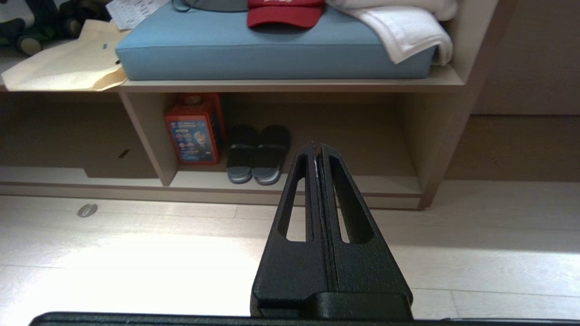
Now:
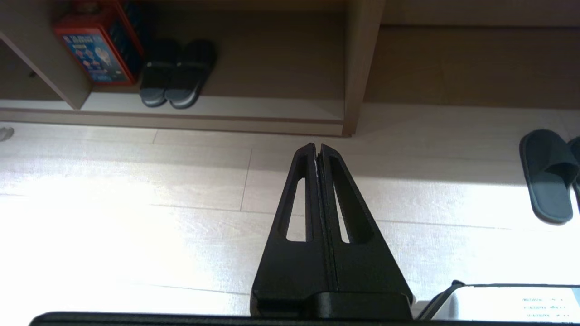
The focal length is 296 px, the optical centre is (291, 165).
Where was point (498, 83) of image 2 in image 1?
[544, 161]
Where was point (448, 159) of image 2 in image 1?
[524, 229]
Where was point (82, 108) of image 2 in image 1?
[171, 185]
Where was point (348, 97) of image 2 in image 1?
[430, 172]
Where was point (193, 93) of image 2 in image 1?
[277, 171]
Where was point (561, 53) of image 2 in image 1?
out of view
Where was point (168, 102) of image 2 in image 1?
[254, 179]
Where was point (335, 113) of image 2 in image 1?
[411, 188]
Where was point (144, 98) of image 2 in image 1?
[231, 176]
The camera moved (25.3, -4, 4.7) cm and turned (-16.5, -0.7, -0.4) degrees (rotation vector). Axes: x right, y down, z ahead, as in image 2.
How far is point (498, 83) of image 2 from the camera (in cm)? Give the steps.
Match in image 1: (544, 161)
Lens distortion: small
Without the rotation = (544, 161) rotated by (16.5, 0.7, 0.4) degrees = (563, 74)
Shift in x = 563 − 498 = 65 px
Pixels from centre = 563 − 291 = 272 px
Depth = (focal length × move right − pixels from centre × move ahead) / shift = (296 × 25.3 − 272 × 4.7) / 65 = (7488.8 − 1278.4) / 65 = 6210.4 / 65 = 95.5 cm
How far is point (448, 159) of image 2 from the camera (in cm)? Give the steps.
Match in image 1: (524, 229)
Lens distortion: small
Without the rotation = (524, 229) rotated by (16.5, 0.7, 0.4) degrees = (525, 145)
Shift in x = 525 − 448 = 77 px
Pixels from centre = 525 − 291 = 234 px
Depth = (focal length × move right − pixels from centre × move ahead) / shift = (296 × 25.3 − 234 × 4.7) / 77 = (7488.8 − 1099.8) / 77 = 6389 / 77 = 83.0 cm
